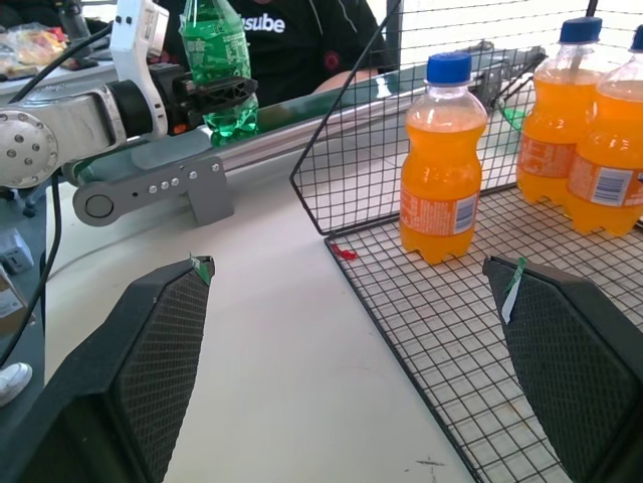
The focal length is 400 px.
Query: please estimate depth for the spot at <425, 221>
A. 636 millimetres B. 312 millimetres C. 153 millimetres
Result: B
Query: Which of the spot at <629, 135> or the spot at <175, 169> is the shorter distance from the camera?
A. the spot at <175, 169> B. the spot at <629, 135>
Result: B
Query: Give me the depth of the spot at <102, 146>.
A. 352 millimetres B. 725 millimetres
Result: A
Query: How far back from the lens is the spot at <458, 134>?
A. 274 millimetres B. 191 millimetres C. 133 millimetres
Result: A
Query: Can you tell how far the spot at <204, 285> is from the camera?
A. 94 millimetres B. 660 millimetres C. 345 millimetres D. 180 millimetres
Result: A
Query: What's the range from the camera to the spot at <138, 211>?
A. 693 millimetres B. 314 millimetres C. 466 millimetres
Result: C
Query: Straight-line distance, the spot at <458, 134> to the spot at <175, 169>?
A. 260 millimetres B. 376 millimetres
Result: A
